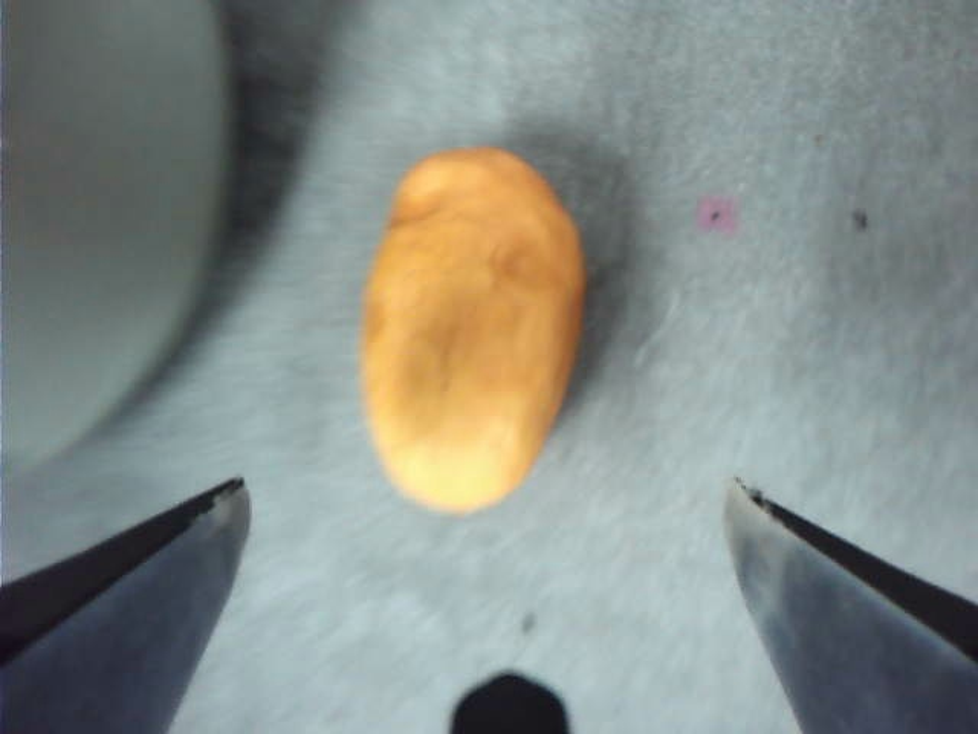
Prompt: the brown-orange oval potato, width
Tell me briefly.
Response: Something like 2.2 inches.

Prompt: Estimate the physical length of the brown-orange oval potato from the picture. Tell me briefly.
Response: Best guess, 3.7 inches.

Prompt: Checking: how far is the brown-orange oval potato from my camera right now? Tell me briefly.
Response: Its depth is about 6.5 inches.

